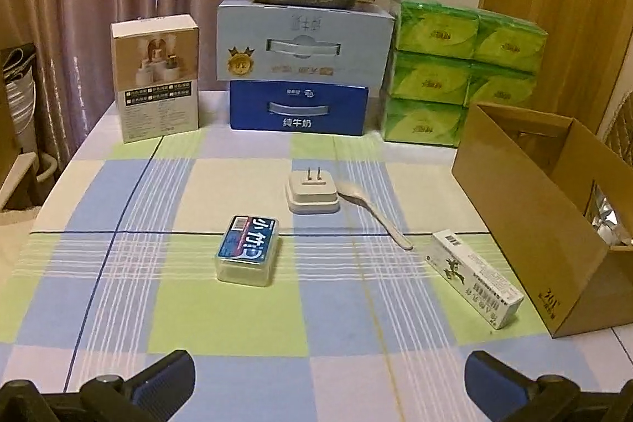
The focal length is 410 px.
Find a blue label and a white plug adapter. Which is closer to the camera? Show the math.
Blue label: pixel (249, 236), depth ≈ 42.4 cm
White plug adapter: pixel (311, 191), depth ≈ 50.1 cm
Comparison: 42.4 < 50.1
Closer to the camera: blue label
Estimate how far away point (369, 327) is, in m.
0.390
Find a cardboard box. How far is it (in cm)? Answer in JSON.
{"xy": [529, 169], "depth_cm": 42.8}
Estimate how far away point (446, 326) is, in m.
0.401
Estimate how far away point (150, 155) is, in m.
0.575
